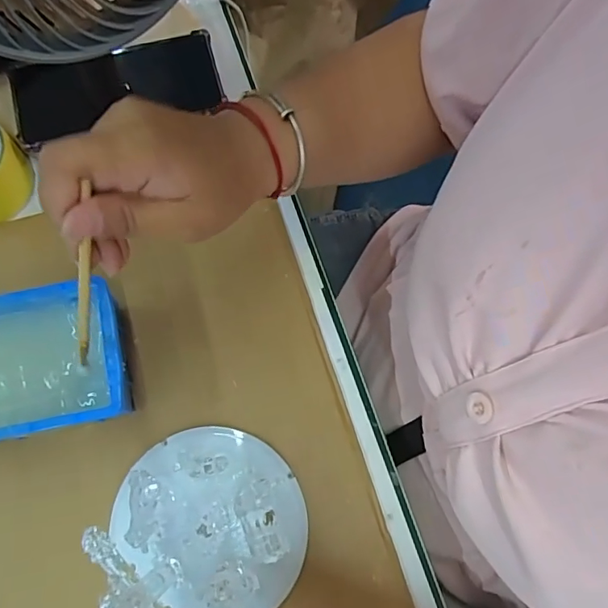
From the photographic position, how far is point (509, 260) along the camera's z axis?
223 millimetres

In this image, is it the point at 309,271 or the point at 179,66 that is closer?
the point at 309,271

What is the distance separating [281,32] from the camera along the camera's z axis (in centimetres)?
92.6

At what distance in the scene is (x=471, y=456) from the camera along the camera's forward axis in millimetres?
243

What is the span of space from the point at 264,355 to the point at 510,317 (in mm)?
183

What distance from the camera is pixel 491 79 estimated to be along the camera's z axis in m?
0.284

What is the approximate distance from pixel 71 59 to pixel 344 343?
0.838 feet

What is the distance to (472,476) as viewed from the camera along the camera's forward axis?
0.245m

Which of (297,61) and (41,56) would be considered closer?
(41,56)

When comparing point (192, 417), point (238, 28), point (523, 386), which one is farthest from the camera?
point (238, 28)

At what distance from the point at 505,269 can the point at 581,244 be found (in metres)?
0.030

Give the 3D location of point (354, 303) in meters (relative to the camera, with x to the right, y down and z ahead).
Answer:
(0.047, 0.001, 0.461)

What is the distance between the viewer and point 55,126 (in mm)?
413

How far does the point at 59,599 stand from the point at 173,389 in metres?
0.243

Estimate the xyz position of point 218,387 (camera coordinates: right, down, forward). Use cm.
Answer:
(-6.4, 6.2, 35.1)

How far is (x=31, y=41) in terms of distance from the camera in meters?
0.248

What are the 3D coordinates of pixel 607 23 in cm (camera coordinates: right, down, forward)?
(12.6, -11.6, 21.6)

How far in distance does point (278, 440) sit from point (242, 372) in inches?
2.22

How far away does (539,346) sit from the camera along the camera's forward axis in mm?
214

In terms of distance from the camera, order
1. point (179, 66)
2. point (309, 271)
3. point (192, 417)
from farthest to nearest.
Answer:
point (179, 66) → point (309, 271) → point (192, 417)

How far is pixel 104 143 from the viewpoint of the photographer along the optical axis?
200 mm

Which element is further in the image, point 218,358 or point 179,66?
point 179,66

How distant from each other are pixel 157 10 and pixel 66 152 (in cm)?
15.5
